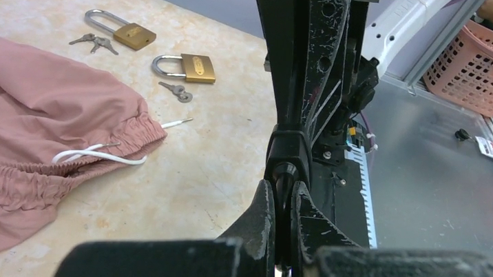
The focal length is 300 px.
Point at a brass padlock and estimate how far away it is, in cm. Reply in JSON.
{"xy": [135, 36], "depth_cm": 51.7}
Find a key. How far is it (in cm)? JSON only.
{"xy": [88, 37], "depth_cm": 48.7}
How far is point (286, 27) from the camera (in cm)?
18.1
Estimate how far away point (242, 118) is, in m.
0.497
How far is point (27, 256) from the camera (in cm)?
27.4
